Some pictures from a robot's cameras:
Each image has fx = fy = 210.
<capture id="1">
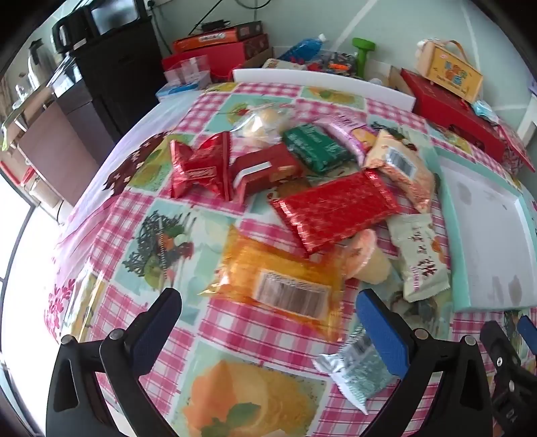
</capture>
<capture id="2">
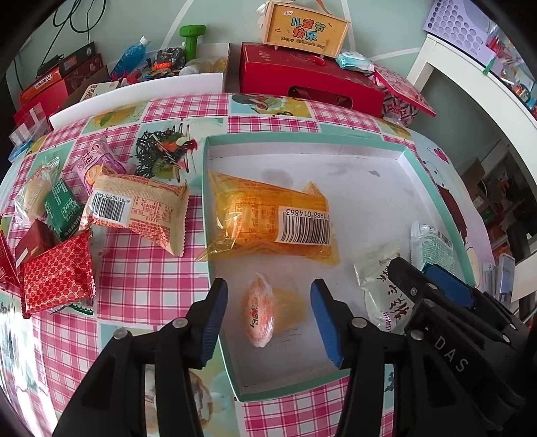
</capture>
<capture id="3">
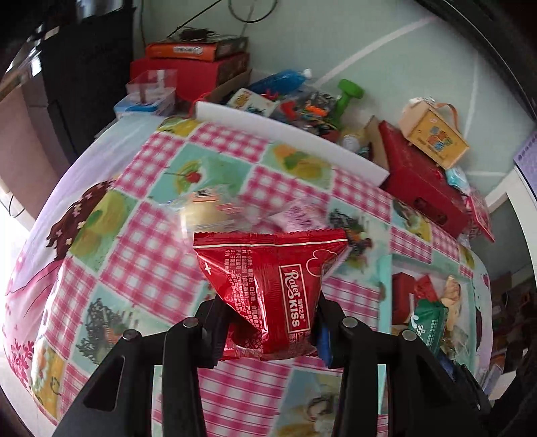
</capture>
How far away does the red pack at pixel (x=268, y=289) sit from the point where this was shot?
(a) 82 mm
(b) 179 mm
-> (a) 82 mm
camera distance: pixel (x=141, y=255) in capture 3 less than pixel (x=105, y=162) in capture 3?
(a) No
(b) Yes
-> (b) Yes
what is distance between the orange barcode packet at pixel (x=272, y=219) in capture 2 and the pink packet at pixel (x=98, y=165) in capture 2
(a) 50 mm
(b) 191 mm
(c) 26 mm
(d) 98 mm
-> (b) 191 mm
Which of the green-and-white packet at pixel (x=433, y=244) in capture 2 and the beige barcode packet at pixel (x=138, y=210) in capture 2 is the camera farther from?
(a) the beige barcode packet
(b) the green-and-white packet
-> (b) the green-and-white packet
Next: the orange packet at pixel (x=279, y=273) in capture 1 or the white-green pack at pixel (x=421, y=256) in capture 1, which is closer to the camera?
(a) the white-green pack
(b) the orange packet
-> (b) the orange packet
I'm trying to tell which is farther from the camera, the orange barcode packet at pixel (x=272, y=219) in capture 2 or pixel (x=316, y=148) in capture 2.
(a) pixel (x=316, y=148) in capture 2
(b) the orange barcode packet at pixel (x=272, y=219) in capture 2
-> (a) pixel (x=316, y=148) in capture 2
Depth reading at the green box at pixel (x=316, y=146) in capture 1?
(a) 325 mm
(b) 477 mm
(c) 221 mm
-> (c) 221 mm
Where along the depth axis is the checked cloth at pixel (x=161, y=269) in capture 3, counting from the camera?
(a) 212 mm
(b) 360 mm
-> (a) 212 mm
